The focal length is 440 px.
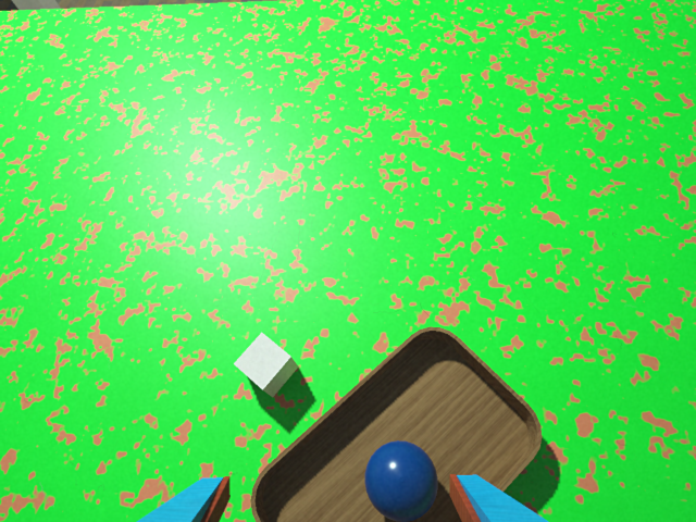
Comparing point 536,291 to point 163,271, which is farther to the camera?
point 163,271

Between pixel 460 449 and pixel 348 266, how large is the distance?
14.4 cm

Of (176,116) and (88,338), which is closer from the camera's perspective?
(88,338)

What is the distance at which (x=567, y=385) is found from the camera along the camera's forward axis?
279 millimetres

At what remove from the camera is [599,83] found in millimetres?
392

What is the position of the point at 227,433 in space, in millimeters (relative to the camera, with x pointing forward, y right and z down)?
(284, -77, 111)

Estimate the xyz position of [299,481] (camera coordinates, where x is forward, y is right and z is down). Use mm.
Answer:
(265, -29, 132)

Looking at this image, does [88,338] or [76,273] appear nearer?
[88,338]

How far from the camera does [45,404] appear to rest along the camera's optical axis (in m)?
0.30

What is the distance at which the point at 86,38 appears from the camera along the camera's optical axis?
486 mm

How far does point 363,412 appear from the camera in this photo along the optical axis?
280 mm

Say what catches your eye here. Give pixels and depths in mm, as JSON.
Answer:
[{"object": "tray", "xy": [411, 407], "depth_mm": 279}, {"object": "ball", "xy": [401, 481], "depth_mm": 225}, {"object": "cube", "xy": [266, 364], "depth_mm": 276}]

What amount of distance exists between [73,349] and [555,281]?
34.8 cm

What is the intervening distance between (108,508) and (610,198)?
406 mm

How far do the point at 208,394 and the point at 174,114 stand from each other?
269mm

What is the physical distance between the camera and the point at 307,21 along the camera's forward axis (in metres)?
0.47

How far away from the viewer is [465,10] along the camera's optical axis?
0.45 metres

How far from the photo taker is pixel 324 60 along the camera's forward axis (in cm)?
43.7
